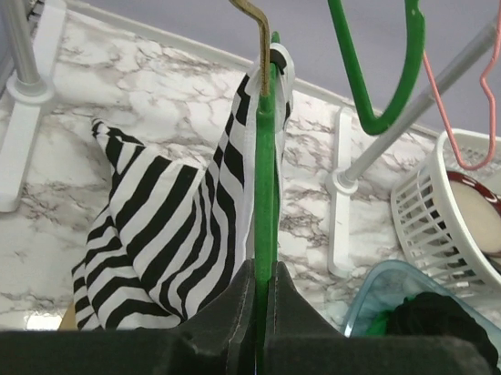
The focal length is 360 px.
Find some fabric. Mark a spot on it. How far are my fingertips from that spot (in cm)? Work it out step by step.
Where the fingertips would meet: pixel (265, 267), depth ≈ 14.9 cm
Fabric: pixel (427, 314), depth ≈ 52.2 cm
Ahead = object depth - fingertip depth = 52.2 - 14.9 = 37.3 cm
Right of the fingertips ≈ 22.2 cm
Down from the fingertips ≈ 11.6 cm
Total distance = √(ahead² + right² + down²) = √(37.3² + 22.2² + 11.6²) = 44.9 cm
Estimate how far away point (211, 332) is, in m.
0.075
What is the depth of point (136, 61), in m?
0.606
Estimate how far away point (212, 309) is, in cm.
9.0
